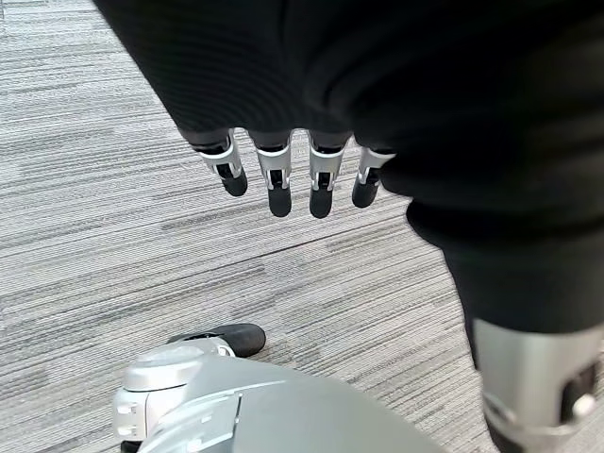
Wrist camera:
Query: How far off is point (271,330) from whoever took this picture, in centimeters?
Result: 55.1 centimeters
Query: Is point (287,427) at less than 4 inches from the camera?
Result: No
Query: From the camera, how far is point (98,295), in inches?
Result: 19.6 inches
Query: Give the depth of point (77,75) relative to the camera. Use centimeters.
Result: 56.0 centimeters
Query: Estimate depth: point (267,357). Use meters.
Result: 0.540 meters
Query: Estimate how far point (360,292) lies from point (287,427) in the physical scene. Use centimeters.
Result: 45.9 centimeters
